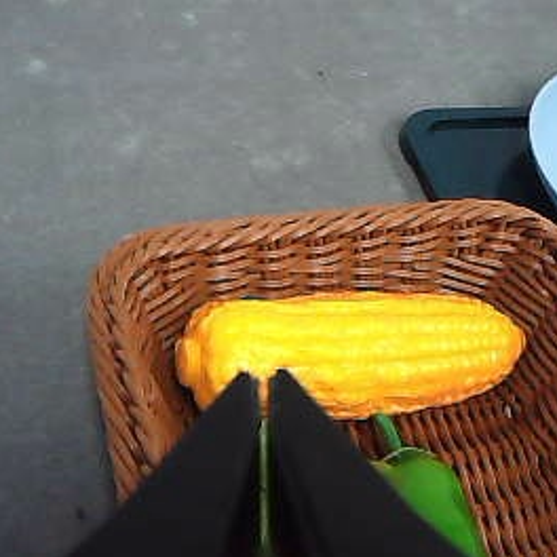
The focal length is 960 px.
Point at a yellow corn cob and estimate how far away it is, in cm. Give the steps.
Pixel: (372, 353)
Opposite edges: (176, 354), (517, 354)
Apparent span = 517 - 176 = 341 px
Real span: about 13.3 cm
Distance = focal length * real span / apparent span = 960 * 13.3 / 341 = 37.4 cm
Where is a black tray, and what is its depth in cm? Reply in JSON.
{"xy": [467, 152], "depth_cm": 52.5}
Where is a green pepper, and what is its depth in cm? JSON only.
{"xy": [425, 482], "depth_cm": 31.9}
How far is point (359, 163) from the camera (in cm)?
51.1
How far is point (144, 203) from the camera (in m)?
0.466
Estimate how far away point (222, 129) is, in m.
0.517
